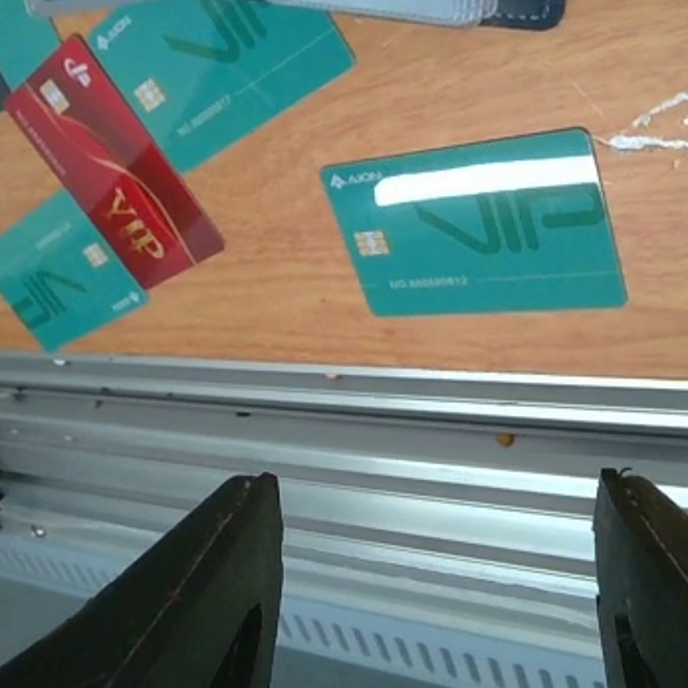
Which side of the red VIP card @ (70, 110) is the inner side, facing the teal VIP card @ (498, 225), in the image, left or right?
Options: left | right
right
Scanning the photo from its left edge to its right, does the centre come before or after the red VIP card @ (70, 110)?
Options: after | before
after
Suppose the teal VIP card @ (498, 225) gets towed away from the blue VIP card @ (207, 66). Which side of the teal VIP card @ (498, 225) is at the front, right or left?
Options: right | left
right
